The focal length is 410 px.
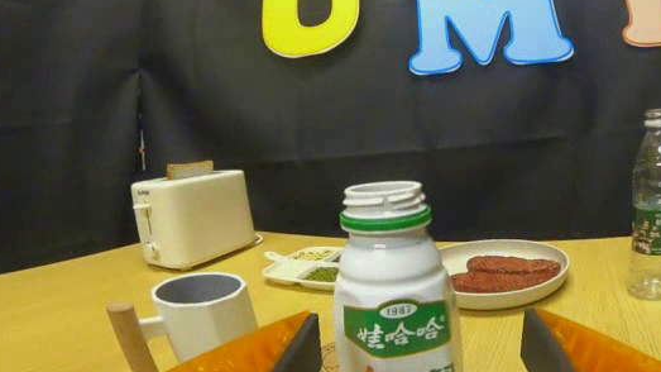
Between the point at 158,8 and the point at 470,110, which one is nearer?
the point at 470,110

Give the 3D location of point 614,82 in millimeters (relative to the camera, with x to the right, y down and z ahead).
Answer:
(560, -234, 663)

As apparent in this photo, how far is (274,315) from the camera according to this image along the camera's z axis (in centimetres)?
46.2

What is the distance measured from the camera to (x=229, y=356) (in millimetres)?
119

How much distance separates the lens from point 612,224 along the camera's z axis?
70.6 centimetres

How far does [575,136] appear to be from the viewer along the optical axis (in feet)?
2.358

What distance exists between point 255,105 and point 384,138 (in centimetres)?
38.1

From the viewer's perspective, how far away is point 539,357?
118mm

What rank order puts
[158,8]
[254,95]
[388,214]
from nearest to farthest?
[388,214]
[254,95]
[158,8]

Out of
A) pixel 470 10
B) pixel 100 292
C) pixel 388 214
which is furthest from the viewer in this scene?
pixel 470 10

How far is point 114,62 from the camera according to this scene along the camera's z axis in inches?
48.24

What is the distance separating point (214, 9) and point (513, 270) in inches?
45.31

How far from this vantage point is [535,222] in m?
0.782

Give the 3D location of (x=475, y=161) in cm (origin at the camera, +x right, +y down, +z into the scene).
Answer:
(30.0, -5.7, 82.4)

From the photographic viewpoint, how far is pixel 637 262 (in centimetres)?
34.1

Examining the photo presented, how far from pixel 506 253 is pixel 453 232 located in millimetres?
327

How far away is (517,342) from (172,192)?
572mm

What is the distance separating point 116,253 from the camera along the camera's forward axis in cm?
80.2

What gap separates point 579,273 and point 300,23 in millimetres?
910

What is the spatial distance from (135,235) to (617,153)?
1395mm

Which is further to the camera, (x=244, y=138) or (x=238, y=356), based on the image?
(x=244, y=138)

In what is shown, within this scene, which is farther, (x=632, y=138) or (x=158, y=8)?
(x=158, y=8)

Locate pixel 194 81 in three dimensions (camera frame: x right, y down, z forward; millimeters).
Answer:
(-429, -347, 1184)
